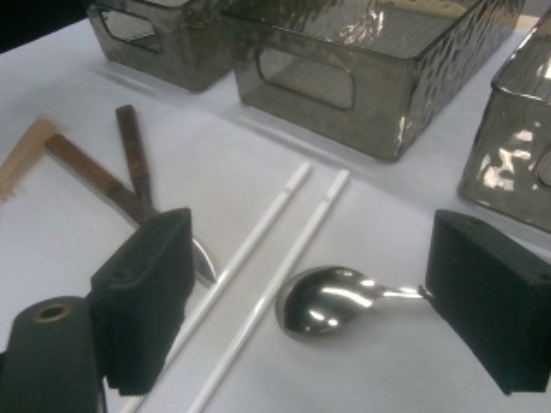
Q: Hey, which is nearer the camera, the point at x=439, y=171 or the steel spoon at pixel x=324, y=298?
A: It's the steel spoon at pixel x=324, y=298.
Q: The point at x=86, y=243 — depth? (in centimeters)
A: It's roughly 23.5 cm from the lens.
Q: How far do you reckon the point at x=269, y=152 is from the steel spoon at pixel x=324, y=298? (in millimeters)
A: approx 131 mm
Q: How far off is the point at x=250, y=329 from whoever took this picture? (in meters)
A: About 0.188 m from the camera.
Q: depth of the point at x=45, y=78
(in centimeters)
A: 39.1 cm.
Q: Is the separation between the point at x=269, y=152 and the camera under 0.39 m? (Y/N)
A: Y
